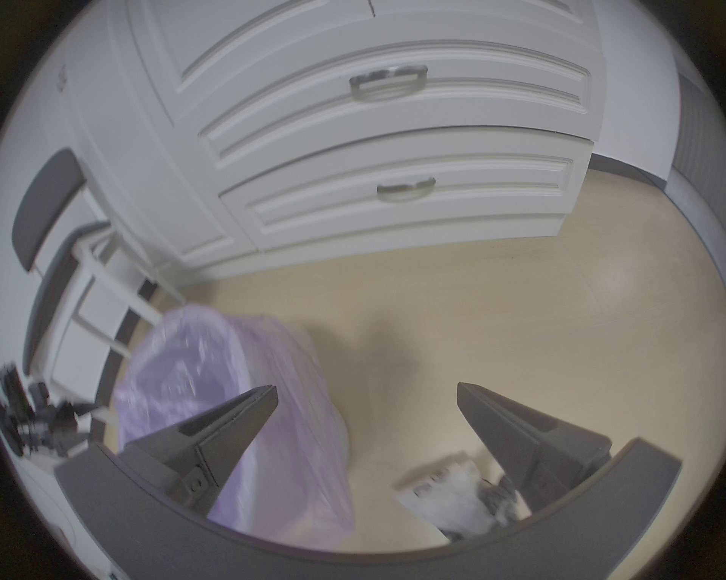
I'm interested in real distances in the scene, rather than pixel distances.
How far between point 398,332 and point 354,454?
8.68 inches

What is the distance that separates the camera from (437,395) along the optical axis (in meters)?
0.27

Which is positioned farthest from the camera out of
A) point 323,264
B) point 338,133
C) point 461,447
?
point 323,264

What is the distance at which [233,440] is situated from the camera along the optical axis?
0.169 ft

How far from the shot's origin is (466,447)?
0.700 feet

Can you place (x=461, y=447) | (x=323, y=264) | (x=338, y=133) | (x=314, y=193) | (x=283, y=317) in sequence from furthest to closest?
(x=323, y=264), (x=283, y=317), (x=314, y=193), (x=338, y=133), (x=461, y=447)

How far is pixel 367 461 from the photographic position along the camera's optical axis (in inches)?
9.34

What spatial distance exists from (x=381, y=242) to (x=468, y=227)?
208 millimetres

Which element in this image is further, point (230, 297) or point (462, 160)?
point (230, 297)

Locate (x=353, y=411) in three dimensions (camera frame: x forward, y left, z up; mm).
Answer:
(291, 15, -198)

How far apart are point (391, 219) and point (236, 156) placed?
13.36 inches

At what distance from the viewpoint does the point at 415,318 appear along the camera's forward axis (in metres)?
0.36

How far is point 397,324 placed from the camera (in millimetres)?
365

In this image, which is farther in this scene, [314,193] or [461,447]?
[314,193]

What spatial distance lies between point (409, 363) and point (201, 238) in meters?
0.63

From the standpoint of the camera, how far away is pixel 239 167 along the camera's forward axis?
30.6 centimetres

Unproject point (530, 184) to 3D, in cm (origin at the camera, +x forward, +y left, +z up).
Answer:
(28.3, -33.3, 20.9)

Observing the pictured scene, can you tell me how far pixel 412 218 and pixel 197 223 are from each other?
1.824 feet

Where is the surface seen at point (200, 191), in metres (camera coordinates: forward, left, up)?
(0.343, 0.378, 0.230)

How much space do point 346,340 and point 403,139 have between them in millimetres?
370

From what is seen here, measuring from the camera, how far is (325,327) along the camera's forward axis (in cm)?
40.2

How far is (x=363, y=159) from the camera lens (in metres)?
0.30

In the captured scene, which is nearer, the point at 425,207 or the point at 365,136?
the point at 365,136
